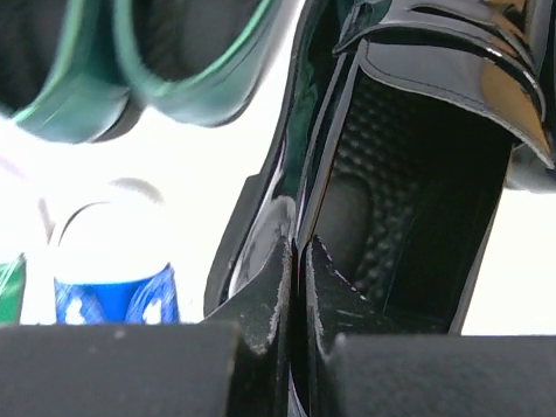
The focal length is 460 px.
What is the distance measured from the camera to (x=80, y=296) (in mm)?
292

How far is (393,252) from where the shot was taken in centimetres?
18.7

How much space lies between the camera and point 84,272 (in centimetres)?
28.9

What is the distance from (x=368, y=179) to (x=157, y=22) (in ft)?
0.54

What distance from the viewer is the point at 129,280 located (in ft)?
0.95

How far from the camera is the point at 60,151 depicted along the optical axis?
315 millimetres

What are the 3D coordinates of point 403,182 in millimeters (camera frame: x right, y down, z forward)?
(53, -11, 188)

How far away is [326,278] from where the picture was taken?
0.343ft

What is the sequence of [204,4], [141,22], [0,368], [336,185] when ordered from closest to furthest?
[0,368], [336,185], [141,22], [204,4]

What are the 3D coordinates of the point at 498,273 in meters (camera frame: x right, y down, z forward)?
(0.171, 0.051, 0.347)

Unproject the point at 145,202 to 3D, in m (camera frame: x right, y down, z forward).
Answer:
(-0.088, -0.004, 0.309)

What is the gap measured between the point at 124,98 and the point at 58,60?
2.30 inches

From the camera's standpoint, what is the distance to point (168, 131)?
1.035 ft

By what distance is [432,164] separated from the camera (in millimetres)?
186

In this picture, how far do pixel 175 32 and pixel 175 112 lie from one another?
0.06m

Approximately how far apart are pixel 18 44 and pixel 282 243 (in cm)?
19.3

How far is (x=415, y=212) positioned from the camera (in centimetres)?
18.7

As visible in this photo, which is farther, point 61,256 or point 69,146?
point 69,146

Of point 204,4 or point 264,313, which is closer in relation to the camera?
point 264,313

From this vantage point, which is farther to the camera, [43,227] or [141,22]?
[43,227]

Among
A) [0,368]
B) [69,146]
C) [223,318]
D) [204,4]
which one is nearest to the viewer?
[0,368]

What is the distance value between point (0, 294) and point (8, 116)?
14.0 cm

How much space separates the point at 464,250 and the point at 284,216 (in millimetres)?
79
